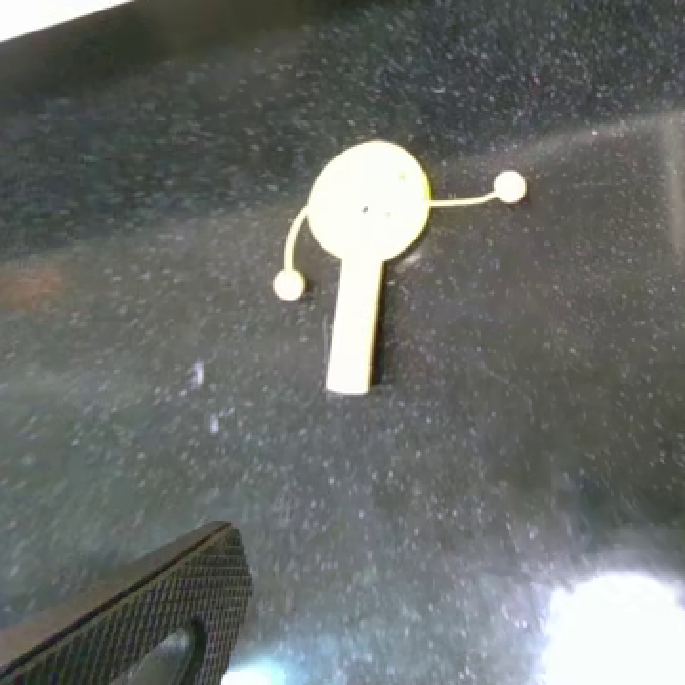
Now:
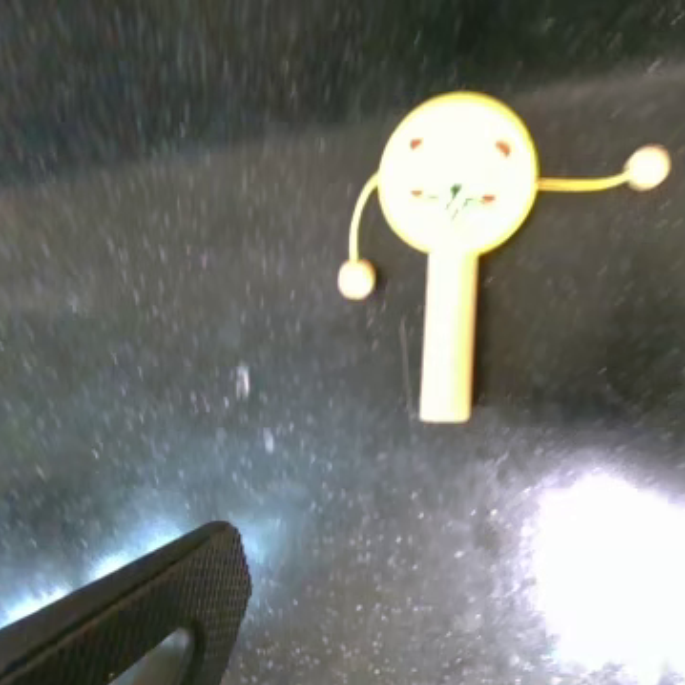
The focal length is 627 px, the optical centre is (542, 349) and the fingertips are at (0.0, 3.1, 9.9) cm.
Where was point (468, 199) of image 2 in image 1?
[373, 216]
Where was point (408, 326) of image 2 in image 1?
[329, 322]
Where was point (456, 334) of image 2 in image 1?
[358, 319]
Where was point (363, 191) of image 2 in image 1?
[297, 218]
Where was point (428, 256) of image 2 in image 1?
[341, 261]
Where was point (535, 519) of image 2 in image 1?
[424, 480]
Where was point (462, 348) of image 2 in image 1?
[366, 332]
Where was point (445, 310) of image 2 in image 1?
[349, 299]
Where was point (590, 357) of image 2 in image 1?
[469, 339]
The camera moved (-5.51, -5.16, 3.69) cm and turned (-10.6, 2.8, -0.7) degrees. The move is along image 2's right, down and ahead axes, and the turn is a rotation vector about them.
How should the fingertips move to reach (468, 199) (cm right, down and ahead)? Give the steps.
Same point in image 1: (373, 216)
Lens distortion: small
Corrected for the turn = (373, 216) rotated by (10.6, -2.8, 0.7) degrees = (331, 83)
Disparity in x = 331 − 468 = -137 px
Pixels from centre = 331 − 542 = -211 px
Depth = (focal length × move right − pixels from centre × move ahead) / disparity = (627 × (-5.51) − (-211) × 3.69) / (-137) = (-3454.77 − (-778.59)) / (-137) = -2676.18 / (-137) = 19.5 cm
Right of the camera = (x − centre x) × depth / focal length = (468 − 542) × 19.5 / 627 = -2.3 cm
Down from the camera = (y − centre y) × depth / focal length = (199 − 349) × 19.5 / 627 = -4.7 cm
Offset = (right, down, depth) − fingertips = (-2.3, -4.7, 19.5) − (0.0, 3.1, 9.9) = (-2.3, -7.8, 9.6) cm
Would closing now pinch that exact spot? no
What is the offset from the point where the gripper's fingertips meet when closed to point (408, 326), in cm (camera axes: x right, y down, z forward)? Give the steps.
Same point in image 1: (329, 322)
Lens distortion: small
Corrected for the turn = (329, 322) rotated by (10.6, -2.8, 0.7) degrees = (289, 199)
Disparity in y = 199 − 326 = -127 px
Pixels from centre = 199 − 349 = -150 px
Depth = (focal length × move down − pixels from centre × move ahead) / disparity = (627 × (-5.16) − (-150) × 3.69) / (-127) = (-3235.32 − (-553.5)) / (-127) = -2681.82 / (-127) = 21.1 cm
Right of the camera = (x − centre x) × depth / focal length = (408 − 542) × 21.1 / 627 = -4.5 cm
Down from the camera = (y − centre y) × depth / focal length = (326 − 349) × 21.1 / 627 = -0.8 cm
Offset = (right, down, depth) − fingertips = (-4.5, -0.8, 21.1) − (0.0, 3.1, 9.9) = (-4.5, -3.9, 11.2) cm
Would closing now pinch that exact spot? no
